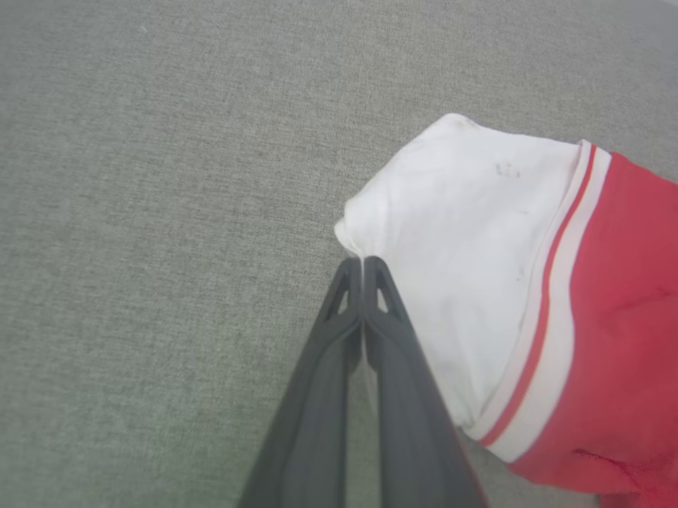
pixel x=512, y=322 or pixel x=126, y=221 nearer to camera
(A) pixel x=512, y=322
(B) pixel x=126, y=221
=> A
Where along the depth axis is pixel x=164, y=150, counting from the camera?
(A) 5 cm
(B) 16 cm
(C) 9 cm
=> B
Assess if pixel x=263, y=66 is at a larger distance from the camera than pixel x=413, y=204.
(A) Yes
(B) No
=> A
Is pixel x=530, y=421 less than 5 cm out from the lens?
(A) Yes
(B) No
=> B
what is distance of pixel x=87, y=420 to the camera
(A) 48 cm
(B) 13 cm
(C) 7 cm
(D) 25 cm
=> B
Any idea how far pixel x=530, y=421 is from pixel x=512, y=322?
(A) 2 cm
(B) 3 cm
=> B
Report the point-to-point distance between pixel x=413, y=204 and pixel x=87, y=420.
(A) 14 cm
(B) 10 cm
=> A
